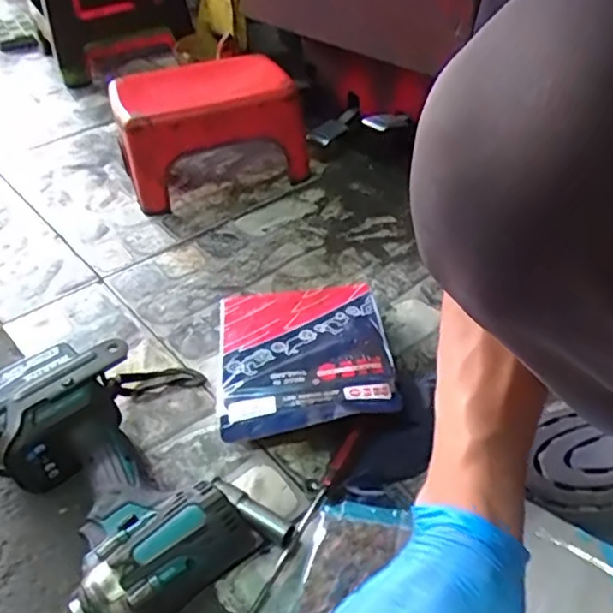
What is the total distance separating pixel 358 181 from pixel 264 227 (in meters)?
0.16

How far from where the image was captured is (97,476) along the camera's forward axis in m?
0.48

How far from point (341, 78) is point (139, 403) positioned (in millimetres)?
555

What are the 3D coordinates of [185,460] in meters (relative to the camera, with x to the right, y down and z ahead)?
(-0.107, 0.135, 0.557)

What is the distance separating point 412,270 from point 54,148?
2.111ft

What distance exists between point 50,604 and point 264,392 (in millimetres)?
230

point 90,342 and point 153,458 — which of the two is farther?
point 90,342

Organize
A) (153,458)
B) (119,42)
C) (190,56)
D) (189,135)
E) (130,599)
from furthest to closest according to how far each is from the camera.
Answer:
1. (119,42)
2. (190,56)
3. (189,135)
4. (153,458)
5. (130,599)

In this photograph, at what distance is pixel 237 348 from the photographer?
24.18 inches

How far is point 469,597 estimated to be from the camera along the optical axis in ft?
0.93

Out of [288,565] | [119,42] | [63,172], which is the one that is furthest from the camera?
[119,42]

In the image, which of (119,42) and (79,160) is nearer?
(79,160)

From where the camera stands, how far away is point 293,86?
33.64 inches

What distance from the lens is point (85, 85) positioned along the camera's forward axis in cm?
121.2

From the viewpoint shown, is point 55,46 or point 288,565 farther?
point 55,46

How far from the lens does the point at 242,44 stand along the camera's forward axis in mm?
1022

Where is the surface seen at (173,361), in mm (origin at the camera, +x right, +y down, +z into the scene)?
(-137, 57, 654)

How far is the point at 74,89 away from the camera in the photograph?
1.21 metres

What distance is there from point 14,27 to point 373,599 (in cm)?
152.7

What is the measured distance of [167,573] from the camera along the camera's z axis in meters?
0.42

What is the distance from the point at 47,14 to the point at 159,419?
97.5cm

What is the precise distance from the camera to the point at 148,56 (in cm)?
123.9

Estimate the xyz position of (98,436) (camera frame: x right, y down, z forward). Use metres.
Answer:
(-0.175, 0.109, 0.531)
